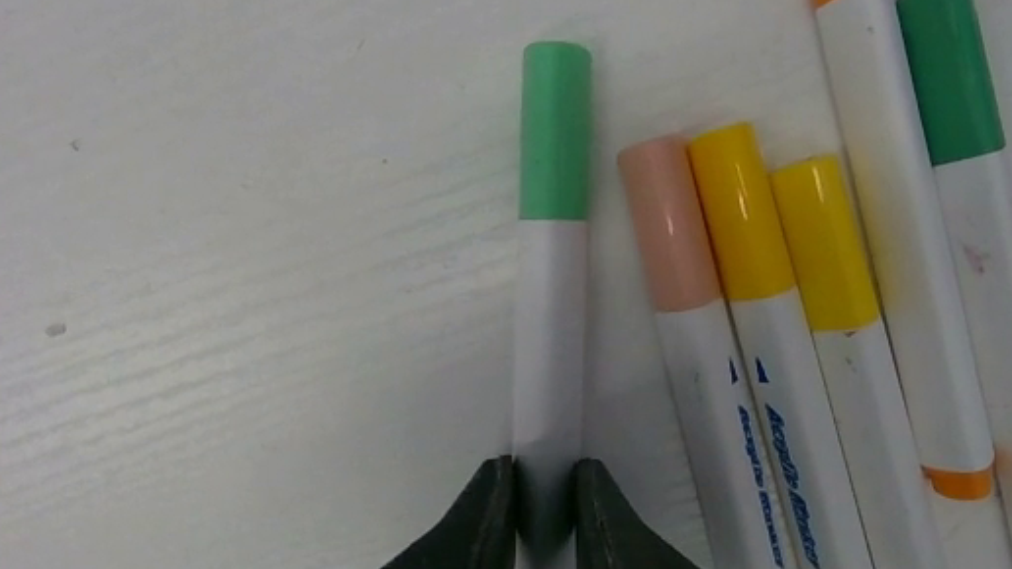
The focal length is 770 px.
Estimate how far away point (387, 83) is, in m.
0.142
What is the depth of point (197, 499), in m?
0.158
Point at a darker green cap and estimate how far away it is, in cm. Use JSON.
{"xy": [948, 55], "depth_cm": 12.7}
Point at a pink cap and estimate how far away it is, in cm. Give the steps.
Location: (673, 240)
Endpoints: (649, 142), (689, 308)
Apparent size = √((689 − 649)² + (308 − 142)²) = 171 px
Real size ≈ 3.0 cm
Depth = focal length × real size ÷ apparent size = 770 × 3.0 ÷ 171 = 13.5 cm
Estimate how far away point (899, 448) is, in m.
0.143
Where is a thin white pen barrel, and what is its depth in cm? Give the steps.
Location: (550, 314)
Endpoints: (515, 446), (582, 448)
Apparent size = √((582 − 515)² + (448 − 446)²) = 67 px
Real size ≈ 1.2 cm
Depth = focal length × real size ÷ apparent size = 770 × 1.2 ÷ 67 = 13.8 cm
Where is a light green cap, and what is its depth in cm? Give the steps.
Location: (556, 183)
Endpoints: (556, 42), (556, 218)
Apparent size = 218 − 42 = 176 px
Real size ≈ 2.9 cm
Depth = focal length × real size ÷ apparent size = 770 × 2.9 ÷ 176 = 12.7 cm
